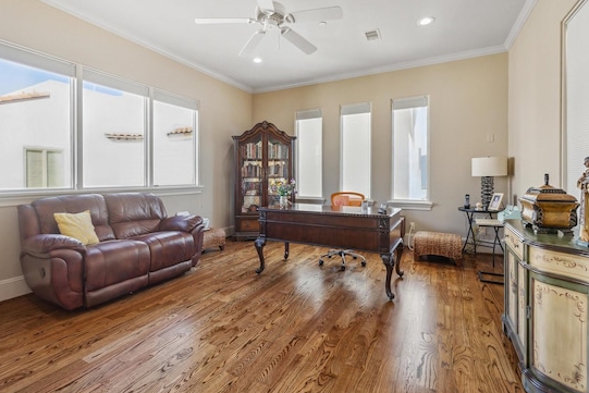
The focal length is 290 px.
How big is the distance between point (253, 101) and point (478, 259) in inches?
200

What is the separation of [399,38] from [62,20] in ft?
13.5

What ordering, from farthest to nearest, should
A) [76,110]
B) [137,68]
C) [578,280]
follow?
[137,68]
[76,110]
[578,280]

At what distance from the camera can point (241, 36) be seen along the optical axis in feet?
13.0

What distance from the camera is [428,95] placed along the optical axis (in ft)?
15.9

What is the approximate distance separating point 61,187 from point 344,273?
3465 mm

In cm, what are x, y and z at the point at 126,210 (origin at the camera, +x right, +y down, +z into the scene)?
(-209, 18, 354)

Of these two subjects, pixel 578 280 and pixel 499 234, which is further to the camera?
pixel 499 234

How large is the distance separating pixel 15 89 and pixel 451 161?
566cm

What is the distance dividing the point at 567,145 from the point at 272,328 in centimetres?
281

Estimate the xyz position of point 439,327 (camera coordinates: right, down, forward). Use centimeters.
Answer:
(114, 104, 235)

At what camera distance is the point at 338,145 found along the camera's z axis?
557 centimetres

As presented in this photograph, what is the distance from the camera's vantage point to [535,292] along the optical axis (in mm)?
1631

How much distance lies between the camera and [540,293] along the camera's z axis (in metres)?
1.59

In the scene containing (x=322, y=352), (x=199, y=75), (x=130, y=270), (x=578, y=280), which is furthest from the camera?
(x=199, y=75)

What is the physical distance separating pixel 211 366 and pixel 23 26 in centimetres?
371

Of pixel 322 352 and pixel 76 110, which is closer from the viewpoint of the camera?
pixel 322 352

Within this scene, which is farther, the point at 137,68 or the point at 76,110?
the point at 137,68

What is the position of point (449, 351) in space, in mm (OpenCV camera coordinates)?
(1046, 1054, 2023)

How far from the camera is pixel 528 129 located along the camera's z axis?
3411mm

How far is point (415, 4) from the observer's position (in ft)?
10.8

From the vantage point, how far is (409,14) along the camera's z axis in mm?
3488

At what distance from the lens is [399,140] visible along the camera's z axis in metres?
5.11
